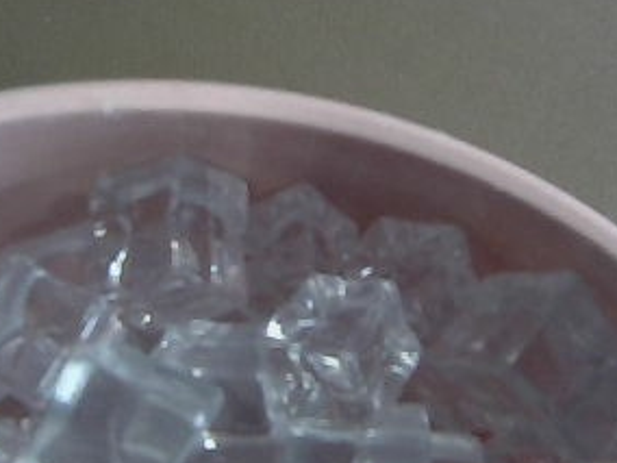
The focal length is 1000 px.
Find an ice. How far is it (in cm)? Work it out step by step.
Pixel: (342, 351)
Edges: (263, 348), (420, 348)
Span in the image = 420 − 263 = 157 px
Physical span ≈ 2.5 cm
Distance from the camera = focal length × physical span ÷ span in the image = 1000 × 2.5 ÷ 157 = 15.9 cm
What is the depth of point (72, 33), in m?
0.216
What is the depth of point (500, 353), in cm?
16.1
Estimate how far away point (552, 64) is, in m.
0.224
